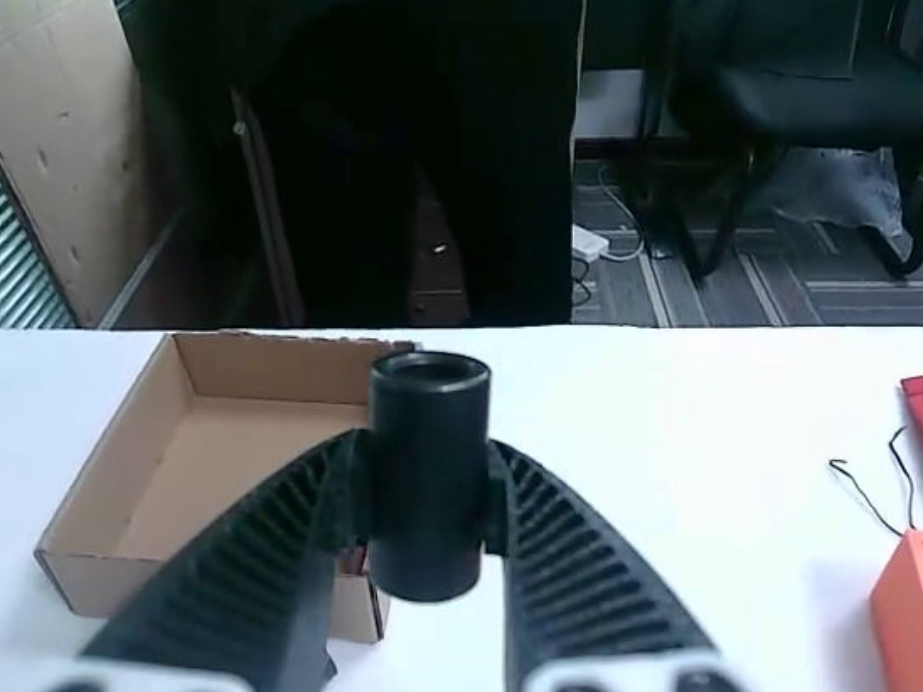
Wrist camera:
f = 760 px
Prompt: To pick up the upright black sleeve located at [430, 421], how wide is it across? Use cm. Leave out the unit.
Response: 2.0

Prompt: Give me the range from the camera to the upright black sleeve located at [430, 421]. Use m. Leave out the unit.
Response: 0.117

